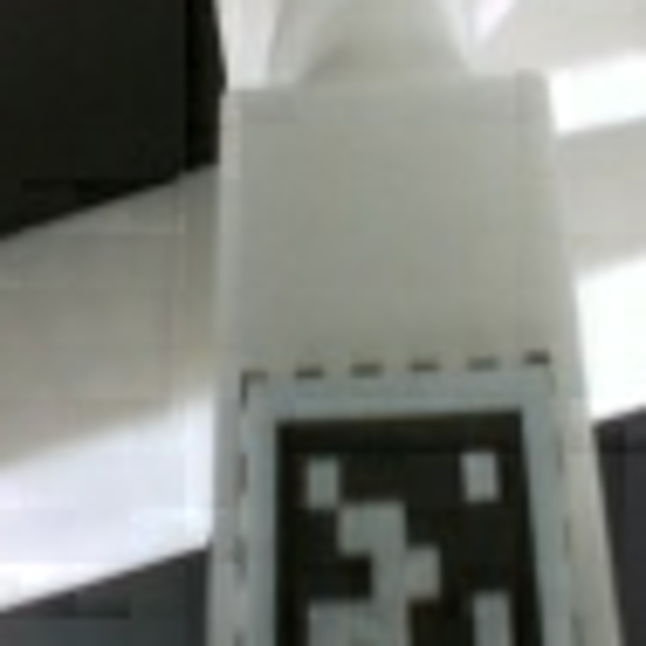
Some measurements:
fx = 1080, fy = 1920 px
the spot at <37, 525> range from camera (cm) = 17.9
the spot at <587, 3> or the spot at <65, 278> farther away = spot at <65, 278>
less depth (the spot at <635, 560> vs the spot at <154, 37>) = spot at <154, 37>
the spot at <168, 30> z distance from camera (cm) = 17.6
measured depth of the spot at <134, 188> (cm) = 18.9
